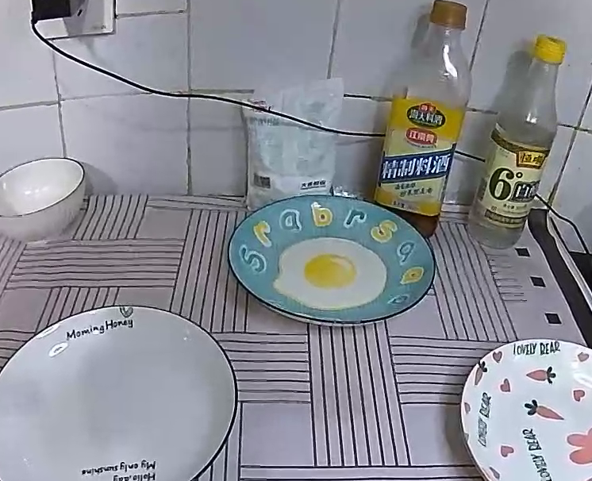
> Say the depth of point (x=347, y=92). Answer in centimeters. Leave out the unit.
64.0
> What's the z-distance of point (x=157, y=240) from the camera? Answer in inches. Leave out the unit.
24.5
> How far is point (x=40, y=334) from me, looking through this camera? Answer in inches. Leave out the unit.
18.3
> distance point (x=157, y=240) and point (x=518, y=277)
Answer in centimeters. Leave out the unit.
39.0
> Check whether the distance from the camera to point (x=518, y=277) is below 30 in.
Yes.
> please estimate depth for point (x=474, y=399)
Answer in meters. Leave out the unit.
0.438
